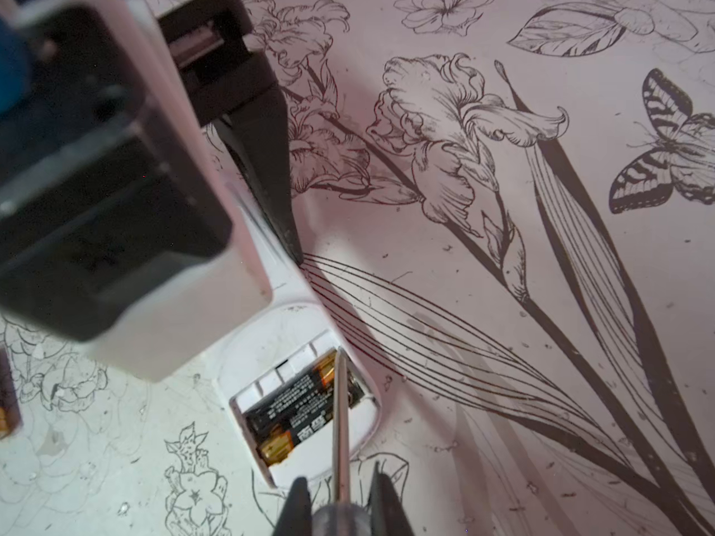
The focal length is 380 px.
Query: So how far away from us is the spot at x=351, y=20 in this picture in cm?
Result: 26.1
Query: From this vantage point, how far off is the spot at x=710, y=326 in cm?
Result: 16.8
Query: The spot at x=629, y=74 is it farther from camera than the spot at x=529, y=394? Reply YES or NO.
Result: YES
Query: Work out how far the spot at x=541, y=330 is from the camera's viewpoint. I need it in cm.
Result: 17.1
